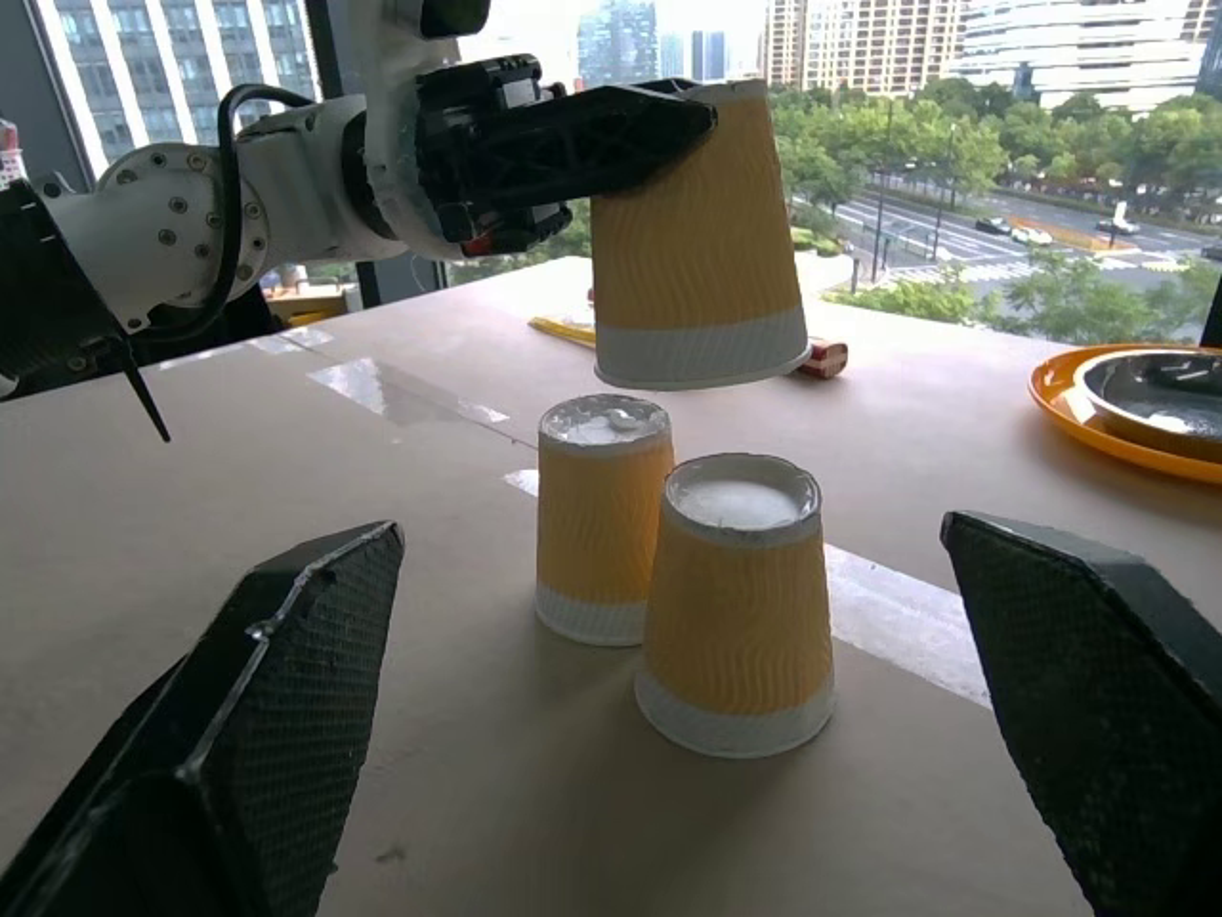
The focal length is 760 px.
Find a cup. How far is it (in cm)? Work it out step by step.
Pixel: (736, 679)
Edges: (735, 455), (735, 757)
Size in pixels = 757 − 455 = 302 px
Actual size ≈ 10.3 cm
Distance = focal length × actual size ÷ size in pixels = 760 × 10.3 ÷ 302 = 25.9 cm
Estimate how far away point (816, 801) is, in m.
0.23
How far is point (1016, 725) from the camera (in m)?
0.08
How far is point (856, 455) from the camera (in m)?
0.44
